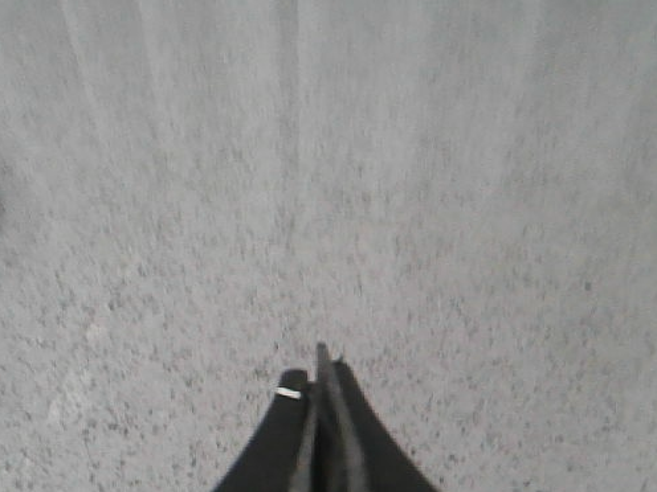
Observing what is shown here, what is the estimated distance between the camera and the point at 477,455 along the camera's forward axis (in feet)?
0.85

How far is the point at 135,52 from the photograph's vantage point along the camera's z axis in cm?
49.9

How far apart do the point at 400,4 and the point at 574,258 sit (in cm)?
32.9

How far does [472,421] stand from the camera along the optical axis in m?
0.27

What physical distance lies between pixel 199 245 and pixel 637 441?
21.8 centimetres

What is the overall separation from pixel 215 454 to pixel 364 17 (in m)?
0.42

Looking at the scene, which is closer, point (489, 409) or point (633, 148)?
point (489, 409)

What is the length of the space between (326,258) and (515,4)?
0.37 metres

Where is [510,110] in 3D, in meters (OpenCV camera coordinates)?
(0.124, -0.093, 0.450)

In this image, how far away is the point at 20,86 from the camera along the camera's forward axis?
17.93 inches

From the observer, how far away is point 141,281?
31.9cm

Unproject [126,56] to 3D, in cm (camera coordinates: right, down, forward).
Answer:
(-15.4, -14.5, 49.5)

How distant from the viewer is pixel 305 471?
8.0 centimetres

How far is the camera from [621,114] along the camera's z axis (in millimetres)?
449

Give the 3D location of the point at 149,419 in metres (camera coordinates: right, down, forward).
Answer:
(-0.073, 0.070, 0.263)

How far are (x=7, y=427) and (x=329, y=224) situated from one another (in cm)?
18.2

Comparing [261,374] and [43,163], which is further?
[43,163]

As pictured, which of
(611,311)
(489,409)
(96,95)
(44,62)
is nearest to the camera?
(489,409)

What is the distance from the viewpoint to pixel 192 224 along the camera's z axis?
35.2 cm

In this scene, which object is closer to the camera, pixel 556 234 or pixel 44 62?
pixel 556 234

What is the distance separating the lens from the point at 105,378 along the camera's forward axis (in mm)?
276

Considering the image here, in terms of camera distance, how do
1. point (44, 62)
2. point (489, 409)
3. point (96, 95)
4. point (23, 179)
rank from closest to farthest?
point (489, 409)
point (23, 179)
point (96, 95)
point (44, 62)

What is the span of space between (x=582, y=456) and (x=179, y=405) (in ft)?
0.53
